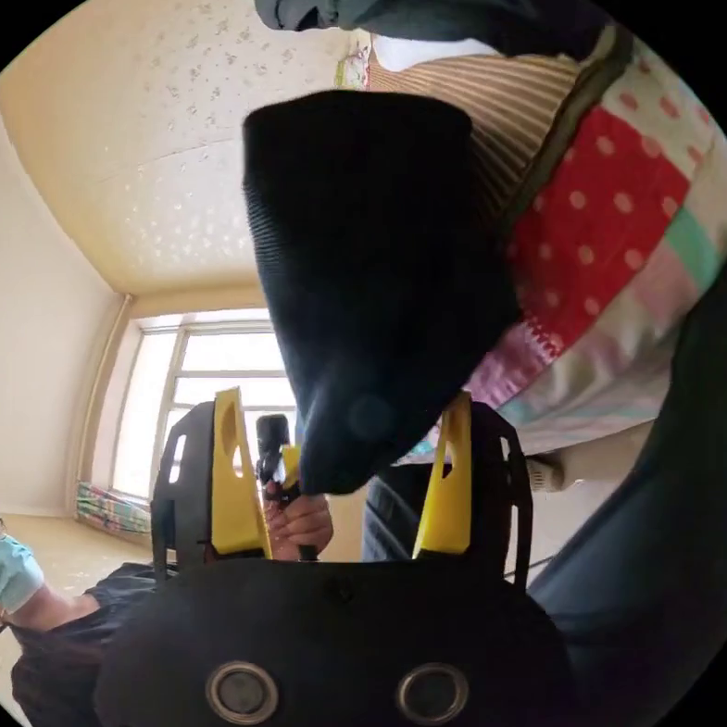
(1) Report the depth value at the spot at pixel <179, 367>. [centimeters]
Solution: 213.6 centimeters or so.
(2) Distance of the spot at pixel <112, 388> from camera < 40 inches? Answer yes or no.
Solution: No
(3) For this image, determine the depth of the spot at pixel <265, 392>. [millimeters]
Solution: Looks like 2061 millimeters.
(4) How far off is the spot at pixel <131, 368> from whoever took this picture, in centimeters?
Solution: That's 208.5 centimeters.
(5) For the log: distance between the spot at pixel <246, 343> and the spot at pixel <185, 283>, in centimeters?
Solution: Estimated: 87.1 centimeters.
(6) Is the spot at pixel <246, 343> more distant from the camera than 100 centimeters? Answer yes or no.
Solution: Yes
